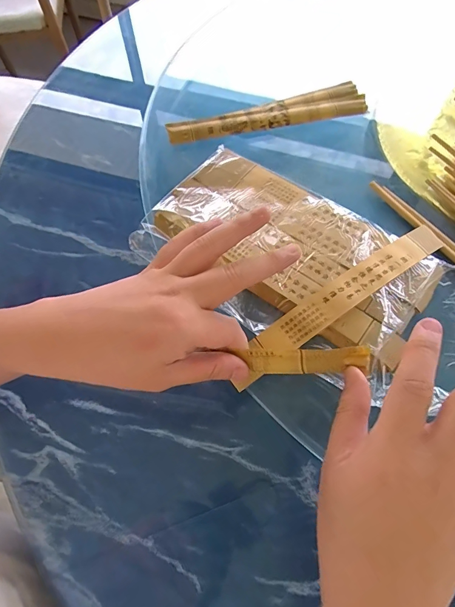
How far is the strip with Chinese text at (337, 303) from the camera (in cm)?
33.7
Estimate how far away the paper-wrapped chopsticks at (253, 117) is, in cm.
47.1
